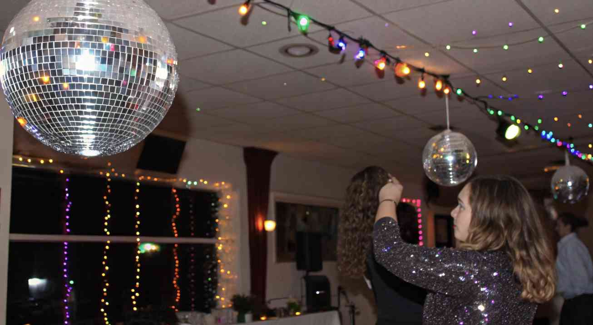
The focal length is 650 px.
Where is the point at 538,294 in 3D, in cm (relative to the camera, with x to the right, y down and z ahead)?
(61, 33, 164)

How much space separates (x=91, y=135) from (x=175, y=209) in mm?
5577

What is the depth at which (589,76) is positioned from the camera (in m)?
5.01

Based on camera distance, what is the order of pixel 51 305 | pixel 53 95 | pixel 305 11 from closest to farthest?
1. pixel 53 95
2. pixel 305 11
3. pixel 51 305

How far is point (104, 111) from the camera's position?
161cm

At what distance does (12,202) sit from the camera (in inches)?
217

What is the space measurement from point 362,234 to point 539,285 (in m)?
1.35

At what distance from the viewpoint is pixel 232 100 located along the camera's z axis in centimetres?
561

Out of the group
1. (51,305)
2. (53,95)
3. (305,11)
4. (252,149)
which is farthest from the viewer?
(252,149)

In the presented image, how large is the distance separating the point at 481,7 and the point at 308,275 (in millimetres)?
5325

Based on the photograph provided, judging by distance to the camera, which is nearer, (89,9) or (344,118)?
(89,9)

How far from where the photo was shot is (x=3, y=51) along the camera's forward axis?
163cm

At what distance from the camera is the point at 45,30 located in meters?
1.56

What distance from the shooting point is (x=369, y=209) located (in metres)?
2.97

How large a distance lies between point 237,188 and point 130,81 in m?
6.38

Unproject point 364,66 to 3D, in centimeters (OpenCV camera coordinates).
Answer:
(49, -70, 468)

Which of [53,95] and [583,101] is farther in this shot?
[583,101]

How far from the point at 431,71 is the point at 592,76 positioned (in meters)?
1.27

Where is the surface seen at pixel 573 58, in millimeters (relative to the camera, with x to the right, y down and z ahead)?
(1947, -729, 4559)

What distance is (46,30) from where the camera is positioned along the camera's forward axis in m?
1.56

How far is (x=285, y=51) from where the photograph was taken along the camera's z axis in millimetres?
4312

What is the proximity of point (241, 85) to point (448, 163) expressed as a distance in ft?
5.75
